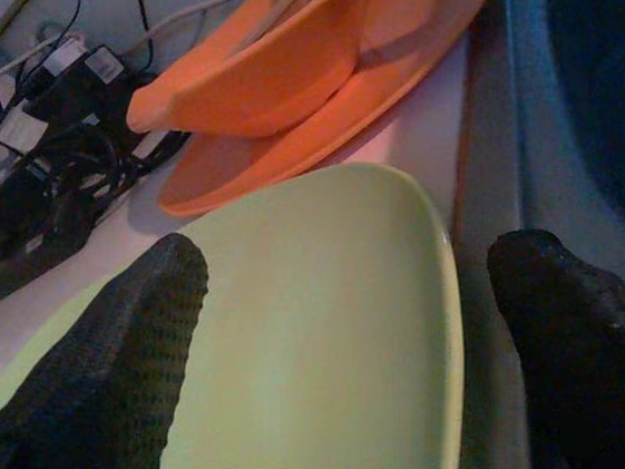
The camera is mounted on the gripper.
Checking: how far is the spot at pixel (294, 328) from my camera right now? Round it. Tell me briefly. Approximately 0.15 metres.
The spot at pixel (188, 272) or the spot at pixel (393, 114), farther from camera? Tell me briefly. The spot at pixel (393, 114) sits farther back.
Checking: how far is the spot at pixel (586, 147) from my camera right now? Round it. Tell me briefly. Roughly 0.14 metres from the viewpoint.
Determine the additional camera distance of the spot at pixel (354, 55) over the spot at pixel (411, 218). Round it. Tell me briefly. Estimated 0.13 metres.
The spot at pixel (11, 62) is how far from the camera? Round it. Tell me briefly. Looks like 0.56 metres.
